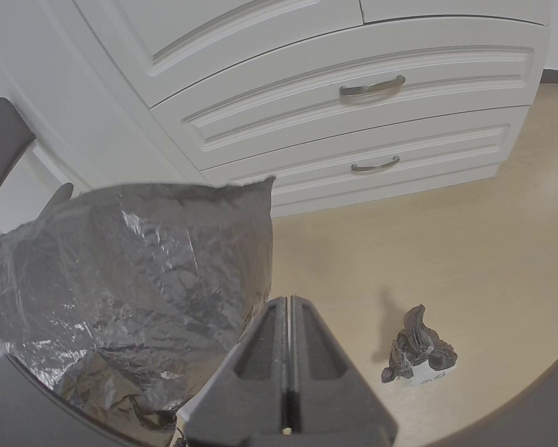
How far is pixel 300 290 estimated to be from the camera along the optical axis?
51.1cm

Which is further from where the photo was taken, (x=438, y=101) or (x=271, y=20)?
(x=438, y=101)

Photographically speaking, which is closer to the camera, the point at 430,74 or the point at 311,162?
the point at 430,74

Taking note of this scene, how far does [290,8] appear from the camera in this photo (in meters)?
0.180

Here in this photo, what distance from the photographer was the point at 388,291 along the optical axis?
43.1 centimetres

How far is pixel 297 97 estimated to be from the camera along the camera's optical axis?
29.6 centimetres

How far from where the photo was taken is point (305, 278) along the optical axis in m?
0.524

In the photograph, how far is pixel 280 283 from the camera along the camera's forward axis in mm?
540

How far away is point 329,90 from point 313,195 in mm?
283

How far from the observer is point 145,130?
0.360m

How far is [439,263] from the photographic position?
409mm

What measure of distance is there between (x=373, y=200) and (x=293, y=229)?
9.63 inches

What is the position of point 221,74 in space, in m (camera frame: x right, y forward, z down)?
(-0.092, 0.265, -0.230)

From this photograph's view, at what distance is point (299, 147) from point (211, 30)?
0.260m

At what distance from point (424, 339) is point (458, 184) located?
0.464 metres

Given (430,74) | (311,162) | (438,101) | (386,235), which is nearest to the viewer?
(430,74)

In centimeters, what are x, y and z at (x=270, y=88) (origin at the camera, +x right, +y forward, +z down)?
(-1.5, 28.6, -21.5)

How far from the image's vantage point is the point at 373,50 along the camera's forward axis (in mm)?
215

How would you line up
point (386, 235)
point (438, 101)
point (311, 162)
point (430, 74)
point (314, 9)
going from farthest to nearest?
point (386, 235) → point (311, 162) → point (438, 101) → point (430, 74) → point (314, 9)

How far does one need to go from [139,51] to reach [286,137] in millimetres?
306

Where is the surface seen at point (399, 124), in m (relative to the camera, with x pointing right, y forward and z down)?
(0.227, 0.321, -0.180)

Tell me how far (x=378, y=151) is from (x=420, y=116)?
11.1 cm
